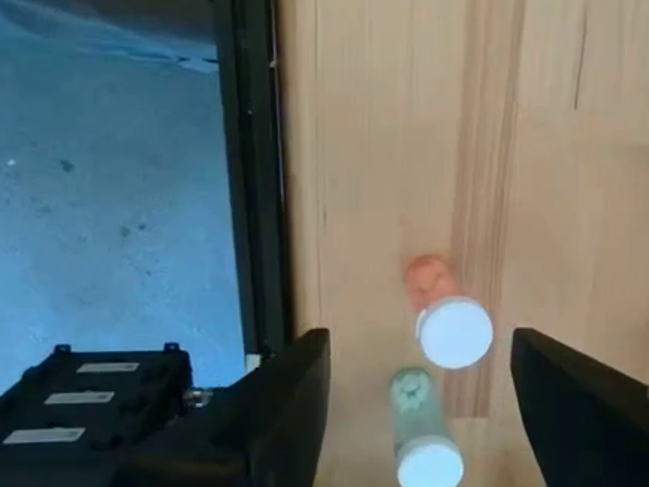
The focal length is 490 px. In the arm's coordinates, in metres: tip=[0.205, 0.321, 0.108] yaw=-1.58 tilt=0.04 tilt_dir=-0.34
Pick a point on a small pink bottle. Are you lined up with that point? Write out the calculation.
Small pink bottle: at (455, 326)
Where the gripper would land: (404, 223)
Error right in the picture ≈ 0.015 m
Error up in the picture ≈ -0.023 m
Picture right, in the arm's axes = (cos(yaw), sin(yaw)) = (cos(-1.58), sin(-1.58)) = (-0.009, -1.000)
Picture up, in the arm's axes = (-sin(yaw), cos(yaw)) = (1.000, -0.009)
Move = error right * picture right + error up * picture up = 0.015 * (-0.009, -1.000) + (-0.023) * (1.000, -0.009) = (-0.023, -0.015) m
Goal = tip + move = (0.205, 0.321) + (-0.023, -0.015) = (0.182, 0.306) m
Distance to move = sqrt((-0.023)^2 + (-0.015)^2) = 0.027 m
Lined up (within 0.02 m)? 0.027 >= 0.02, so no
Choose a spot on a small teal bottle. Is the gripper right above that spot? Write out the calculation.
Small teal bottle: at (425, 447)
Where the gripper would land: (404, 223)
Error right in the picture ≈ 0.006 m
Error up in the picture ≈ -0.074 m
Picture right, in the arm's axes = (cos(yaw), sin(yaw)) = (cos(-1.58), sin(-1.58)) = (-0.009, -1.000)
Picture up, in the arm's axes = (-sin(yaw), cos(yaw)) = (1.000, -0.009)
Move = error right * picture right + error up * picture up = 0.006 * (-0.009, -1.000) + (-0.074) * (1.000, -0.009) = (-0.074, -0.005) m
Goal = tip + move = (0.205, 0.321) + (-0.074, -0.005) = (0.131, 0.316) m
Distance to move = sqrt((-0.074)^2 + (-0.005)^2) = 0.074 m
Lined up (within 0.02 m)? 0.074 >= 0.02, so no
